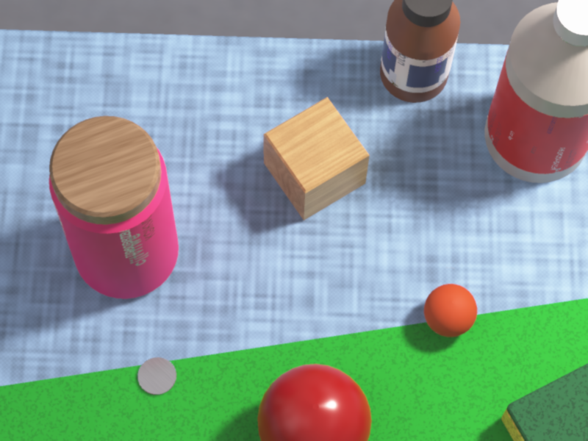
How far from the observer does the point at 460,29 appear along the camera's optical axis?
136.0 centimetres

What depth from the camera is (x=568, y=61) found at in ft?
2.843

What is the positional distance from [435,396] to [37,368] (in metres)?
0.245

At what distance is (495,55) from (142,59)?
0.236 m

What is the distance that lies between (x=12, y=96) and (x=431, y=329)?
315 mm

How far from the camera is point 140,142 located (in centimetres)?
84.4

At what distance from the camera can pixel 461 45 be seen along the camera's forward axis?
1026 mm

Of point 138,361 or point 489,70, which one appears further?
point 489,70

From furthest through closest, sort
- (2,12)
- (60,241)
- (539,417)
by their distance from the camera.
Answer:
(2,12) → (60,241) → (539,417)

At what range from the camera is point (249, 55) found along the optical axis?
3.350ft

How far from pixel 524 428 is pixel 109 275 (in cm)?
26.2

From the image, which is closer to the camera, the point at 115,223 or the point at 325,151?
the point at 115,223

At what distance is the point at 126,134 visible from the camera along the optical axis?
2.776ft

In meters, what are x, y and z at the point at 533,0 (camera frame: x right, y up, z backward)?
(0.206, 0.189, -1.310)

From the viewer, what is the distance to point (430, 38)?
0.937 m

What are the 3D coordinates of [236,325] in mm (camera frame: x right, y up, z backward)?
(-36, -66, -952)

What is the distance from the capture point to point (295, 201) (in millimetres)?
969
